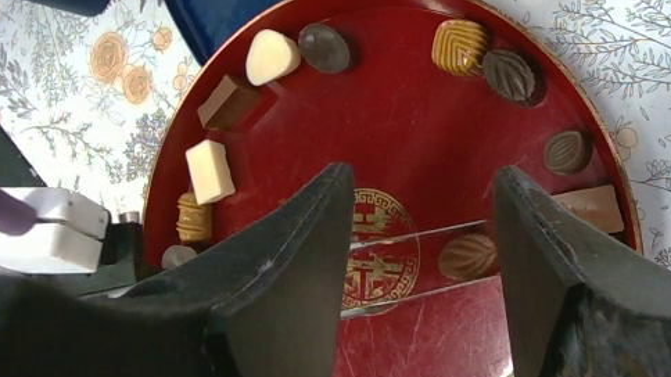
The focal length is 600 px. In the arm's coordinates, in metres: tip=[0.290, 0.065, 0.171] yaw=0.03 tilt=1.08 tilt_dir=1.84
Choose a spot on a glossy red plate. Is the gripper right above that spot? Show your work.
Glossy red plate: at (417, 125)
Spot straight below the gripper: (562, 189)
Gap right in the image ≈ -0.077 m
Gap up in the image ≈ 0.035 m
Image right, in the arm's axes = (cos(yaw), sin(yaw)) = (cos(0.03), sin(0.03)) = (1.000, 0.030)
Image up, in the arm's axes = (-sin(yaw), cos(yaw)) = (-0.030, 1.000)
Move = gap right × image right + gap up × image up = -0.077 × (1.000, 0.030) + 0.035 × (-0.030, 1.000) = (-0.078, 0.033) m
Goal = tip + move = (0.290, 0.065) + (-0.078, 0.033) = (0.212, 0.098) m
Distance to move = √((-0.078)² + 0.033²) = 0.085 m
Lined up (within 0.02 m)? 0.085 ≥ 0.02, so no
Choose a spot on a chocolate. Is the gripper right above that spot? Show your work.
Chocolate: at (569, 147)
Spot straight below the gripper: (562, 189)
Gap right in the image ≈ 0.008 m
Gap up in the image ≈ 0.019 m
Image right, in the arm's axes = (cos(yaw), sin(yaw)) = (cos(0.03), sin(0.03)) = (1.000, 0.030)
Image up, in the arm's axes = (-sin(yaw), cos(yaw)) = (-0.030, 1.000)
Move = gap right × image right + gap up × image up = 0.008 × (1.000, 0.030) + 0.019 × (-0.030, 1.000) = (0.007, 0.019) m
Goal = tip + move = (0.290, 0.065) + (0.007, 0.019) = (0.297, 0.084) m
Distance to move = √(0.007² + 0.019²) = 0.02025 m
Lined up (within 0.02 m)? 0.02025 ≥ 0.02, so no
